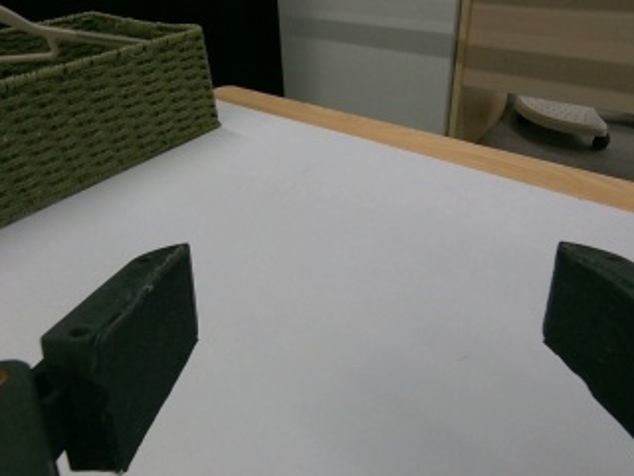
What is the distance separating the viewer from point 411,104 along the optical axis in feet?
5.10

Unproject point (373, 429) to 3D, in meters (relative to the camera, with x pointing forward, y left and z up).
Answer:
(0.228, -0.030, -0.102)

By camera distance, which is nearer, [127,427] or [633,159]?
[127,427]

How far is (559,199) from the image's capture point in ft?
1.24

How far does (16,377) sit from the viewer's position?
0.206 ft

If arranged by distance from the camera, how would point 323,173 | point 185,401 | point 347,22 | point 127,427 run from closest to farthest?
point 127,427
point 185,401
point 323,173
point 347,22

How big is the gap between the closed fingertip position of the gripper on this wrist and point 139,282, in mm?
55

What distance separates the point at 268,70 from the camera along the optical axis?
1.50 m

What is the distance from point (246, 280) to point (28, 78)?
0.893 ft

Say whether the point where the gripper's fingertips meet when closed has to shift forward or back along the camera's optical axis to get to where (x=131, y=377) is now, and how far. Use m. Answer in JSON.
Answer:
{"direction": "back", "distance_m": 0.040}

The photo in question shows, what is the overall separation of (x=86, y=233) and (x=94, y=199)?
5.9cm

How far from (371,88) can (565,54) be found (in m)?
0.65

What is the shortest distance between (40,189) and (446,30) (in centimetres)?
130.3

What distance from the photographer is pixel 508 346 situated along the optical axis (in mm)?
261

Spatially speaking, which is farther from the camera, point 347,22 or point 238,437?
point 347,22

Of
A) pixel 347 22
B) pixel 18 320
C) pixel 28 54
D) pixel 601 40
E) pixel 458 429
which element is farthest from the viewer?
pixel 347 22

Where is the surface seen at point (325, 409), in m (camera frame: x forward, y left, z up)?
(0.239, -0.005, -0.095)

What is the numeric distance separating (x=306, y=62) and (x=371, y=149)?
1.38 m

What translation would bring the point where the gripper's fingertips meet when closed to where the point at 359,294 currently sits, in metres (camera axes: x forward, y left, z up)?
(0.196, -0.018, -0.034)

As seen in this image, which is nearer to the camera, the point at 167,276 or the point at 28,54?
the point at 167,276

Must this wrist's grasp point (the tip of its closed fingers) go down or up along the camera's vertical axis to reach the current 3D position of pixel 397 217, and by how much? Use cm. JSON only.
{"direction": "up", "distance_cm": 2.5}

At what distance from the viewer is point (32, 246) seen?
385mm

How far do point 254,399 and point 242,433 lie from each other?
2.0cm

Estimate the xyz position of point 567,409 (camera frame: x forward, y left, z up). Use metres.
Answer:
(0.226, -0.135, -0.092)

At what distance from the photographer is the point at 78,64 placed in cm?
41.3

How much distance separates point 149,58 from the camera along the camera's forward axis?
462mm

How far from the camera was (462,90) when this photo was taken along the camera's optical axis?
4.775 ft
